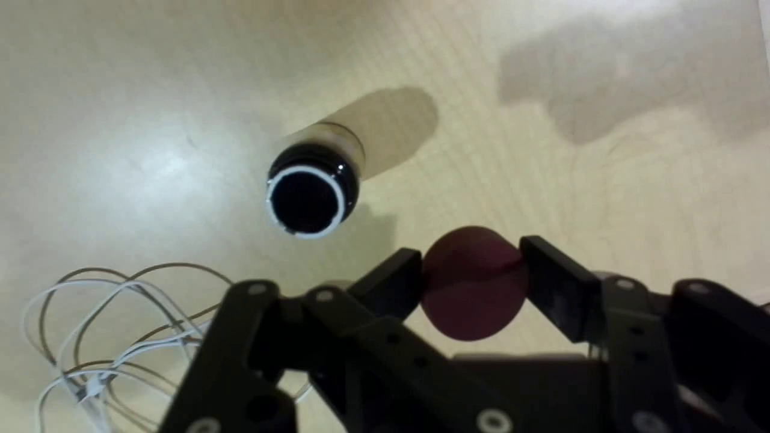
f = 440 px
1. Trading the positions of the pinched lid and the bottle at (329, 159), which of them, the bottle at (329, 159) or the pinched lid, moves to the right?
The bottle.
2. The gripper is over the pinched lid and must go to the bottle at (329, 159). Which way across the image should it move, right or left?
Left.
